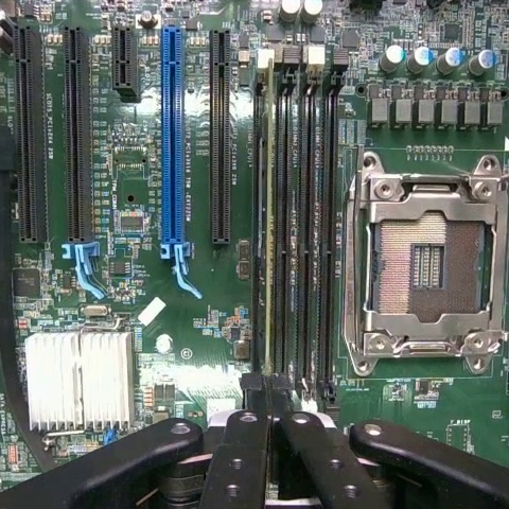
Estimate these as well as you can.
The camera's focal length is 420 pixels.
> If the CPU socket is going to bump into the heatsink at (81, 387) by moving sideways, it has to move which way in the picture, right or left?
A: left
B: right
A: left
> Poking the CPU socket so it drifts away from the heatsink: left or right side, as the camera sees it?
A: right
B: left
B: left
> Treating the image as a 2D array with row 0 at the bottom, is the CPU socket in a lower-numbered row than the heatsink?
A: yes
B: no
B: no
